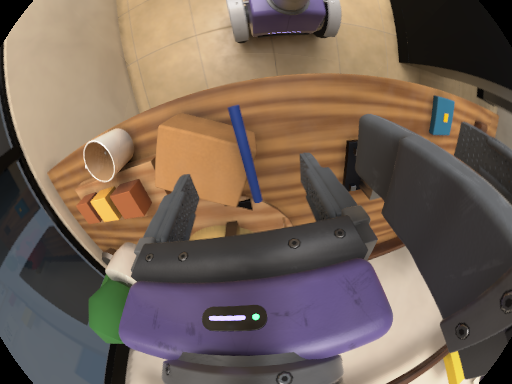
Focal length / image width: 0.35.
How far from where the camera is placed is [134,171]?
1.063 ft

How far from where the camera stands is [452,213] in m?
0.021

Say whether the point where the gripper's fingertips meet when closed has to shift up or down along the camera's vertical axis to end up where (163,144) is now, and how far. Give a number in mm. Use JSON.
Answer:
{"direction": "up", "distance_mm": 61}

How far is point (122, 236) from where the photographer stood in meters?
0.517

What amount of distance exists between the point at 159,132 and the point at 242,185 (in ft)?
0.527

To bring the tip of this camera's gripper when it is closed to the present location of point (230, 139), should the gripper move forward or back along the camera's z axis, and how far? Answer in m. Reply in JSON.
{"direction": "forward", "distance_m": 0.108}

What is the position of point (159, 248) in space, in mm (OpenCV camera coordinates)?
(-43, 25, 68)

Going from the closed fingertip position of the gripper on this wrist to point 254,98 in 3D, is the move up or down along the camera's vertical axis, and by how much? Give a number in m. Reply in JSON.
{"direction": "up", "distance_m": 0.163}

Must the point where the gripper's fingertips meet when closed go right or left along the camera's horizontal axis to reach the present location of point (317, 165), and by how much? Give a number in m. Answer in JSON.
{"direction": "right", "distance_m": 0.053}

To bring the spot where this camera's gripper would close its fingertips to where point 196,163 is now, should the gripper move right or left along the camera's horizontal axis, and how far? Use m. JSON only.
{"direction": "left", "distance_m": 0.085}

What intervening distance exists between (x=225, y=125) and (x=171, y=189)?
0.506 feet

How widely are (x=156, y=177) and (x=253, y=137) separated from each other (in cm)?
18.7

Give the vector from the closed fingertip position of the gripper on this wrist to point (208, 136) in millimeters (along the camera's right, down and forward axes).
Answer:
(-61, -68, 92)

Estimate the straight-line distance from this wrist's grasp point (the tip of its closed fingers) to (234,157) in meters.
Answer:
0.121

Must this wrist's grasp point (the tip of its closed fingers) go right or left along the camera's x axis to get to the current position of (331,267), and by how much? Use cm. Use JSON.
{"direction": "right", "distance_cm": 3.3}

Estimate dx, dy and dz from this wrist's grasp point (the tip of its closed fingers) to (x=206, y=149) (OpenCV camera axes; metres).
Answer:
(-0.066, -0.051, 0.101)

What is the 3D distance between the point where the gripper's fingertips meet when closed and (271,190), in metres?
0.278

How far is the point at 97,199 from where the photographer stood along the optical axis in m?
0.303

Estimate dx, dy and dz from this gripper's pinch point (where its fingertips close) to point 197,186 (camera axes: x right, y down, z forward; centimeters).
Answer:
(-9.1, 0.4, 13.9)

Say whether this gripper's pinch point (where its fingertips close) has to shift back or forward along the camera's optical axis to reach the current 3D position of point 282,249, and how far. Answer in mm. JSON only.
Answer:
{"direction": "back", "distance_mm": 93}
